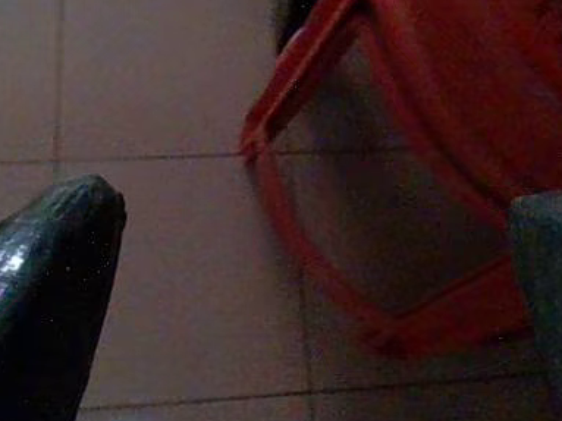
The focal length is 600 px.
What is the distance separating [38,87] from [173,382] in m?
0.419

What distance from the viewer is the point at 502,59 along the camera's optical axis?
324mm

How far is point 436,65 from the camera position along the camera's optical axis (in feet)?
1.198

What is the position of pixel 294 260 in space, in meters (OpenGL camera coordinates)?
(0.015, -0.062, -0.763)

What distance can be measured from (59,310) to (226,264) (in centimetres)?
67.3

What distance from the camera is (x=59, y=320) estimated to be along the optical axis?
7.4 centimetres

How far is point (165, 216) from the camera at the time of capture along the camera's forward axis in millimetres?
748

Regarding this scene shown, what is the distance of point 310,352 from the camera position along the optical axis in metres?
0.733

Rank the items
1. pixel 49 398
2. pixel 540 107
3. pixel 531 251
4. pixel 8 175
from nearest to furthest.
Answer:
1. pixel 49 398
2. pixel 531 251
3. pixel 540 107
4. pixel 8 175

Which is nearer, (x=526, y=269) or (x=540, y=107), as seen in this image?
(x=526, y=269)

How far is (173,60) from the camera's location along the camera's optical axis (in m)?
0.815

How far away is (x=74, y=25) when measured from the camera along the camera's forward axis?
2.643 ft

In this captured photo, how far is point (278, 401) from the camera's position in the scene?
0.709m

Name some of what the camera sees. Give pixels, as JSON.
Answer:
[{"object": "red plastic stool", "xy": [473, 97]}]

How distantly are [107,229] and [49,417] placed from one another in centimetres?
3.0

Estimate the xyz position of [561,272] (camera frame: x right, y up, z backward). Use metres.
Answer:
(0.040, -0.009, -0.088)

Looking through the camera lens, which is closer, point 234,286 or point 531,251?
point 531,251

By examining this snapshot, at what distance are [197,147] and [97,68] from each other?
178 mm
